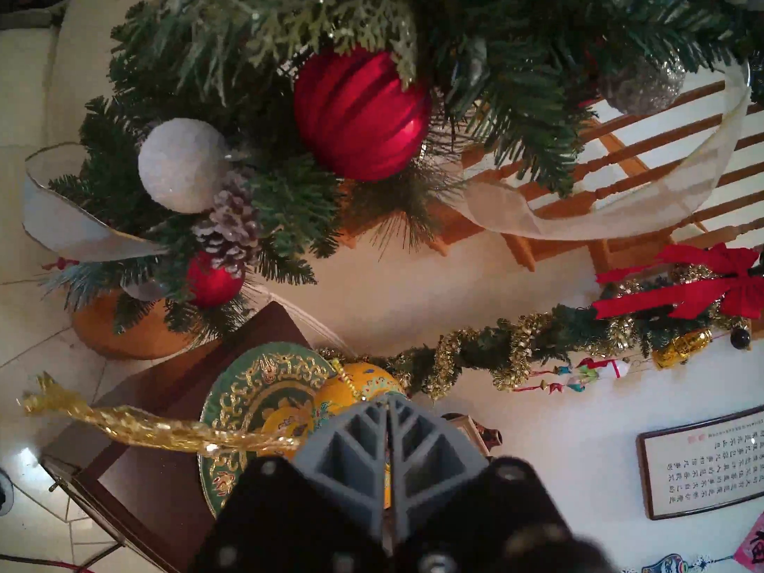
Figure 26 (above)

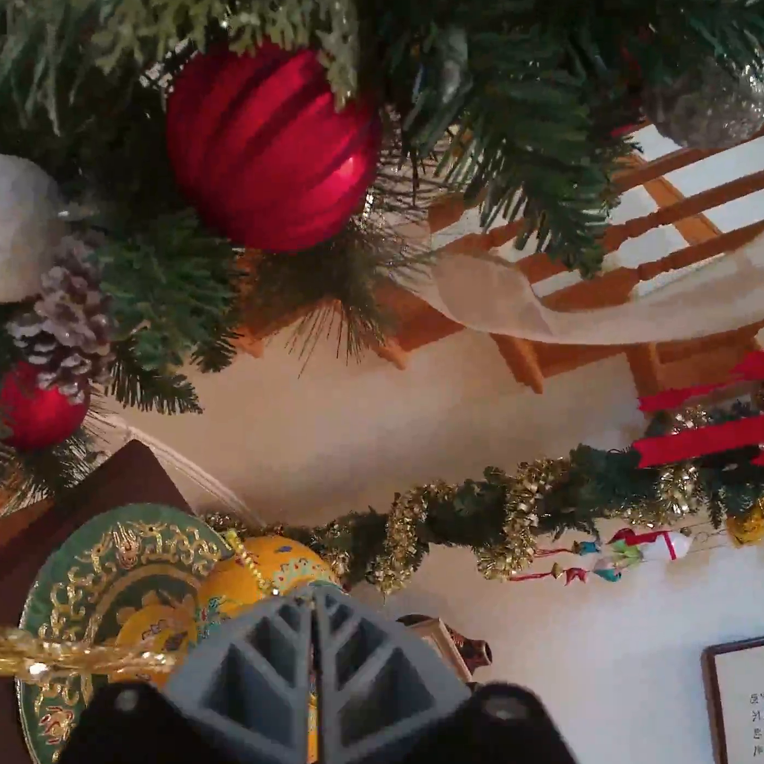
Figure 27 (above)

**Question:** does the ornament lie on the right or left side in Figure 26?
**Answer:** left

